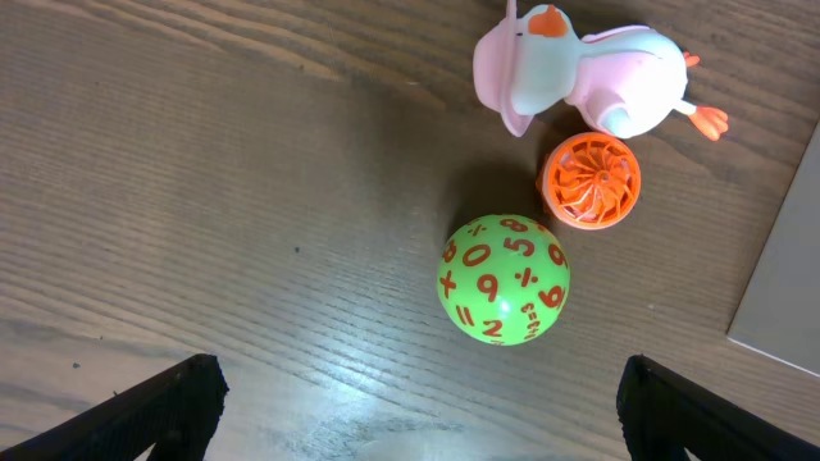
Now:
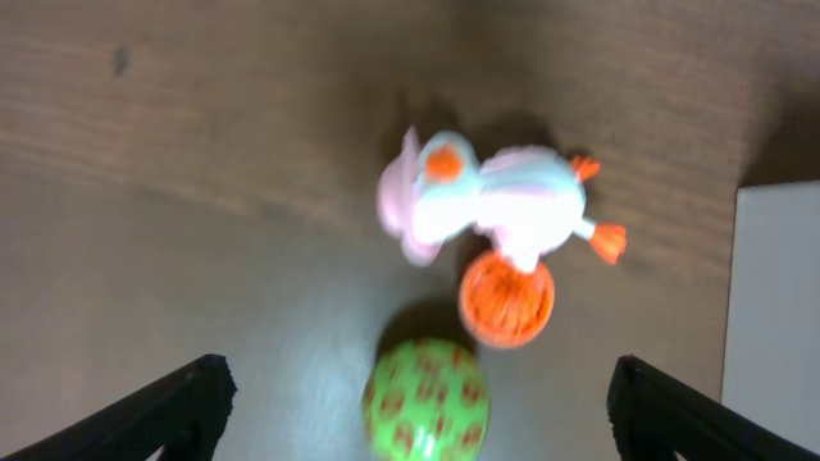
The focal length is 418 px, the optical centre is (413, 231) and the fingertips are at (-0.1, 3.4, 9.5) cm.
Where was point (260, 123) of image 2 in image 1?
out of view
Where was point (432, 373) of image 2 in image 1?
[518, 232]
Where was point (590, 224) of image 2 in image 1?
[691, 105]
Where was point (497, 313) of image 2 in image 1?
[581, 195]
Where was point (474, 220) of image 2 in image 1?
[571, 88]
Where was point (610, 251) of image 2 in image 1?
[710, 132]
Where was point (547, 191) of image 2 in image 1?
[655, 61]
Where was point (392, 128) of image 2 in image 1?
[486, 8]
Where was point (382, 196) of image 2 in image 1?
[477, 60]
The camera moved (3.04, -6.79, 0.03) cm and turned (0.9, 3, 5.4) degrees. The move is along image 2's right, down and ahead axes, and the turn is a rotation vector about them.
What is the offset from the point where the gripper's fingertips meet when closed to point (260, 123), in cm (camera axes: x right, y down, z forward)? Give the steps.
In image 1: out of view, so can't triangulate
Depth by eye ≈ 24.2 cm
Right of the camera = (x − centre x) × depth / focal length = (260 − 413) × 24.2 / 418 = -8.9 cm
Down from the camera = (y − centre y) × depth / focal length = (123 − 231) × 24.2 / 418 = -6.3 cm
From the fingertips = (right, down, depth) − fingertips = (-8.9, -6.3, 24.2) − (-0.1, 3.4, 9.5) = (-8.8, -9.7, 14.7) cm
Is that point where the fingertips would close? no
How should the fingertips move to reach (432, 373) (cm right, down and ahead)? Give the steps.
In image 1: (518, 232)
Lens distortion: small
Without the rotation = (518, 232) rotated by (-0.9, -3, -5.4) degrees = (495, 230)
Parallax in y = 230 − 373 = -143 px
Pixels from centre = 230 − 231 = -1 px
Depth = (focal length × move down − pixels from centre × move ahead) / parallax = (418 × (-6.79) − (-1) × 0.03) / (-143) = (-2838.22 − (-0.03)) / (-143) = -2838.19 / (-143) = 19.8 cm
Right of the camera = (x − centre x) × depth / focal length = (432 − 413) × 19.8 / 418 = 0.9 cm
Down from the camera = (y − centre y) × depth / focal length = (373 − 231) × 19.8 / 418 = 6.7 cm
From the fingertips = (right, down, depth) − fingertips = (0.9, 6.7, 19.8) − (-0.1, 3.4, 9.5) = (1.0, 3.3, 10.3) cm
Is that point where the fingertips would close? no
